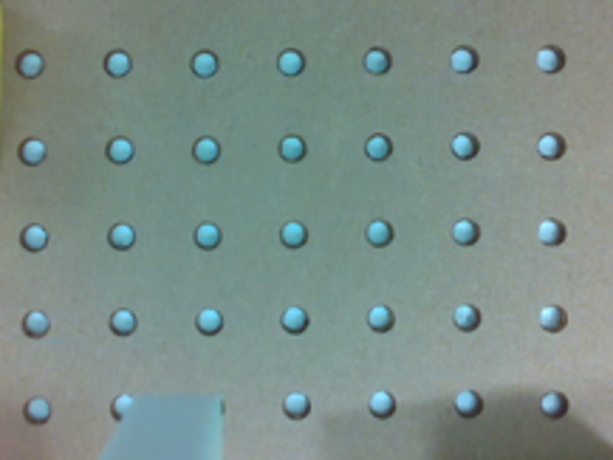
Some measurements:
The picture puts point (255, 38) at a depth of 252 millimeters.
In camera coordinates, point (298, 111) has a depth of 253 millimeters.
Measured from the camera, point (43, 342) is 253 millimeters away.
Point (145, 297) has a depth from the camera of 254 millimeters.
The camera sees point (210, 122) at a depth of 252 millimeters.
From where the picture was taken, point (524, 342) is about 261 millimeters away.
Measured from the camera, point (247, 32) is 251 millimeters away.
